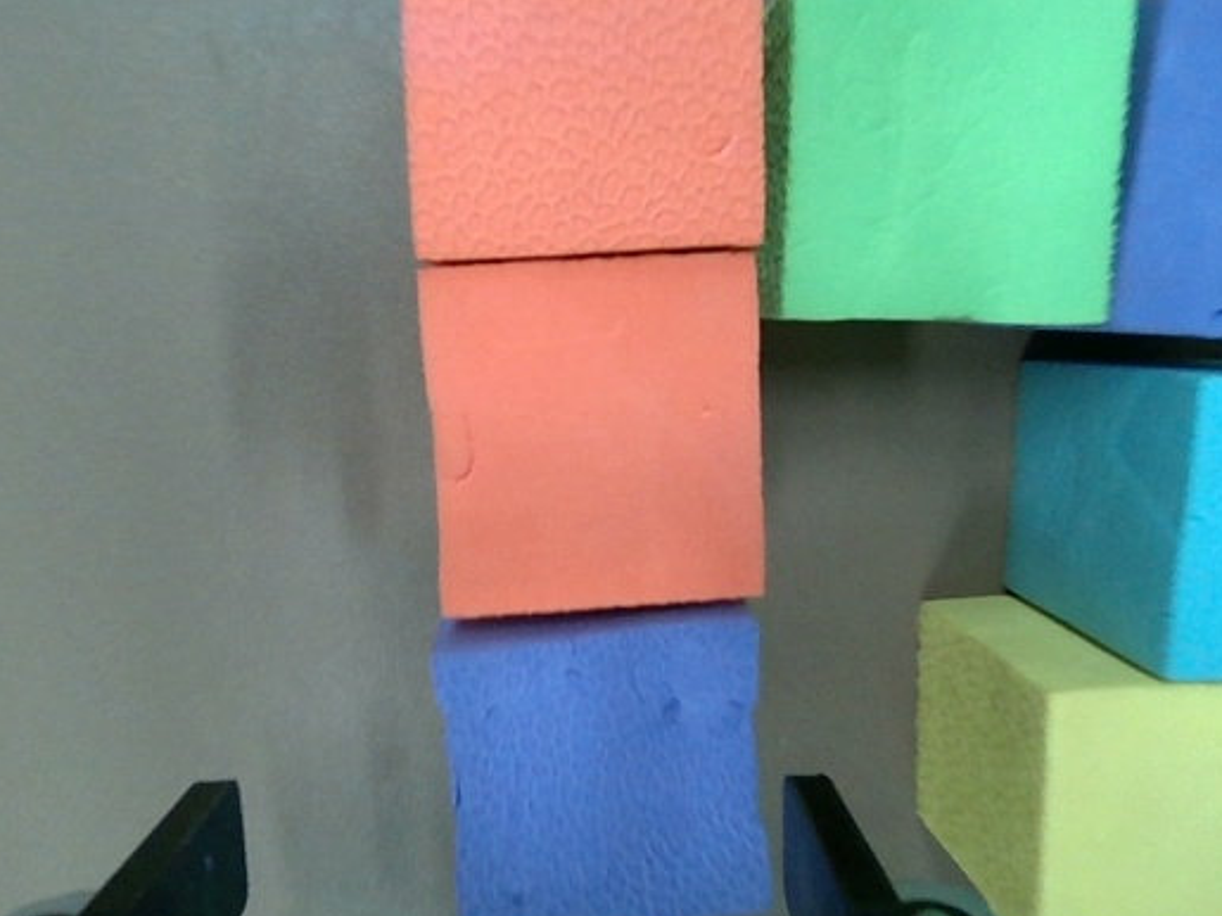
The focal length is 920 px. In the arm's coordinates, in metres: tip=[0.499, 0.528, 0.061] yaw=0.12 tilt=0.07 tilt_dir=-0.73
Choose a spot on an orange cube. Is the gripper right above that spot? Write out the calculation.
Orange cube: pixel (594, 383)
Where the gripper would land: (513, 783)
Offset right in the image ≈ 0.016 m
Offset up in the image ≈ 0.073 m
Image right, in the arm's axes = (cos(yaw), sin(yaw)) = (cos(0.12), sin(0.12)) = (0.993, 0.120)
Image up, in the arm's axes = (-sin(yaw), cos(yaw)) = (-0.120, 0.993)
Move = offset right × image right + offset up × image up = 0.016 × (0.993, 0.120) + 0.073 × (-0.120, 0.993) = (0.007, 0.074) m
Goal = tip + move = (0.499, 0.528) + (0.007, 0.074) = (0.506, 0.602) m
Distance to move = √(0.007² + 0.074²) = 0.074 m
Lined up (within 0.02 m)? 0.074 ≥ 0.02, so no
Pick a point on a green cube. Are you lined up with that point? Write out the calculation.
Green cube: pixel (945, 103)
Where the gripper would land: (513, 783)
Offset right in the image ≈ 0.077 m
Offset up in the image ≈ 0.119 m
Image right, in the arm's axes = (cos(yaw), sin(yaw)) = (cos(0.12), sin(0.12)) = (0.993, 0.120)
Image up, in the arm's axes = (-sin(yaw), cos(yaw)) = (-0.120, 0.993)
Move = offset right × image right + offset up × image up = 0.077 × (0.993, 0.120) + 0.119 × (-0.120, 0.993) = (0.062, 0.127) m
Goal = tip + move = (0.499, 0.528) + (0.062, 0.127) = (0.561, 0.655) m
Distance to move = √(0.062² + 0.127²) = 0.141 m
Lined up (within 0.02 m)? 0.141 ≥ 0.02, so no
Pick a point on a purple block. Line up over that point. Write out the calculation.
Purple block: pixel (599, 727)
Where the gripper would land: (513, 783)
Offset right in the image ≈ 0.015 m
Offset up in the image ≈ 0.010 m
Image right, in the arm's axes = (cos(yaw), sin(yaw)) = (cos(0.12), sin(0.12)) = (0.993, 0.120)
Image up, in the arm's axes = (-sin(yaw), cos(yaw)) = (-0.120, 0.993)
Move = offset right × image right + offset up × image up = 0.015 × (0.993, 0.120) + 0.010 × (-0.120, 0.993) = (0.014, 0.012) m
Goal = tip + move = (0.499, 0.528) + (0.014, 0.012) = (0.513, 0.540) m
Distance to move = √(0.014² + 0.012²) = 0.018 m
Lined up to begin with (within 0.02 m)? 0.018 < 0.02, so yes
